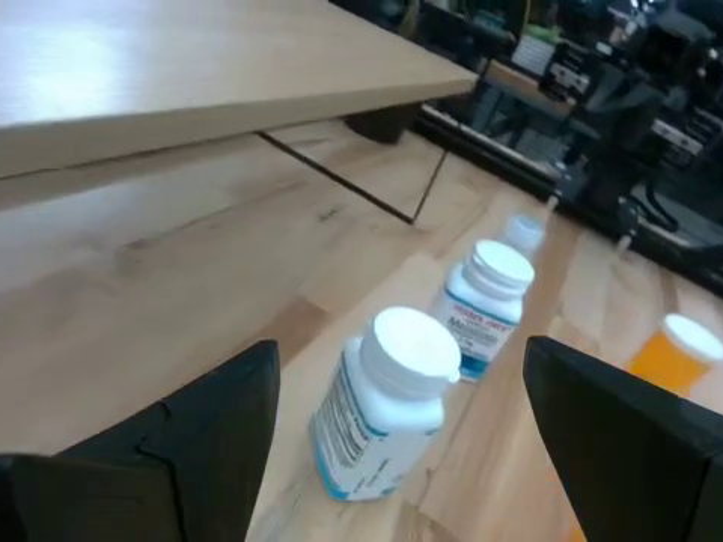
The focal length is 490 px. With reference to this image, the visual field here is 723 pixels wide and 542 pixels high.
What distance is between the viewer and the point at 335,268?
14.71 inches

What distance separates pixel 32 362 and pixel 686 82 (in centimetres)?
56.9

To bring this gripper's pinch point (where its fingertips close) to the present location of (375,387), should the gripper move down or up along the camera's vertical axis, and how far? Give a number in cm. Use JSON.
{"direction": "down", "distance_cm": 2.7}

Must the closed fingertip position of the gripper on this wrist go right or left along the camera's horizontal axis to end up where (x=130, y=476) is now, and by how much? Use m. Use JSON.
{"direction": "left", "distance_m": 0.033}

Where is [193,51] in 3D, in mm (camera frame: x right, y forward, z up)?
(-64, 184, 83)

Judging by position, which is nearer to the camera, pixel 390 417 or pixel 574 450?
pixel 574 450

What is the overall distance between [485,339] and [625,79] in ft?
1.129

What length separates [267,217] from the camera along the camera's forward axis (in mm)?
398

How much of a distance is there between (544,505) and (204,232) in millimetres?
278

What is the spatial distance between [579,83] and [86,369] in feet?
1.703

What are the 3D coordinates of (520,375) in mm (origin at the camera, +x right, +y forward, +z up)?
(114, 349, -75)

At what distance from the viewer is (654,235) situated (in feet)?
2.197

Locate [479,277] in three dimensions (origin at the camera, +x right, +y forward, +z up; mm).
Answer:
(69, 285, -4)

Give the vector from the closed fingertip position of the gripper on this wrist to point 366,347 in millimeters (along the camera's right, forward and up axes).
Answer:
(-7, 89, -11)

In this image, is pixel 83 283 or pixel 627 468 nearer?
pixel 627 468

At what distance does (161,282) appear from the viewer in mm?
295

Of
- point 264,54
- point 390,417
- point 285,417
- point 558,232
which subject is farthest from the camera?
point 558,232

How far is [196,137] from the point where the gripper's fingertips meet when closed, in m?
0.092

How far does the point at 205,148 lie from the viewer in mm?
459

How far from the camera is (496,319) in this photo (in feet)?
0.955

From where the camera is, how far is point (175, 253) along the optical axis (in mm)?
322

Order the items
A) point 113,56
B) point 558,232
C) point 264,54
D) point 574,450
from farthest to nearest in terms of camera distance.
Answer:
point 558,232 → point 264,54 → point 113,56 → point 574,450

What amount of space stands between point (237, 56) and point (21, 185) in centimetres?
21.6

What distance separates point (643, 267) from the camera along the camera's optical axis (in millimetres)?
631

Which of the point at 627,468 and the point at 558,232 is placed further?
the point at 558,232

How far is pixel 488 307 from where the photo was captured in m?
0.288

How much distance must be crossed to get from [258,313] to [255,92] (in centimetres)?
16.2
